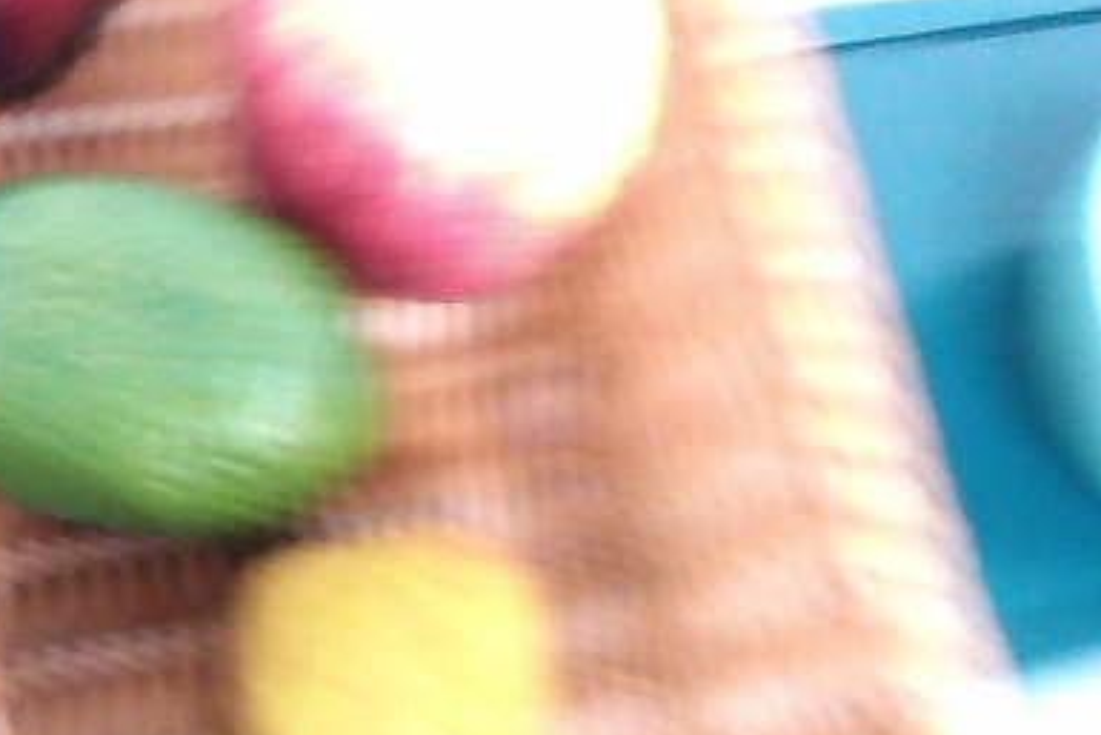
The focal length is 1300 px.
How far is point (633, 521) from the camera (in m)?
0.251
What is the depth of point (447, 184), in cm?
20.8
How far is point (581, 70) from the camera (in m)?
0.208
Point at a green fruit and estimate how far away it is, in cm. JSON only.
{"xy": [130, 350], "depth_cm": 20.6}
